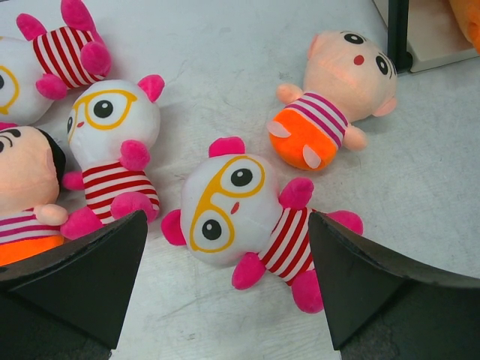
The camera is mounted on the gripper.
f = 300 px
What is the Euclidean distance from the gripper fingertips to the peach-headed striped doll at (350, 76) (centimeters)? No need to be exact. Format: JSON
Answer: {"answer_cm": 24}
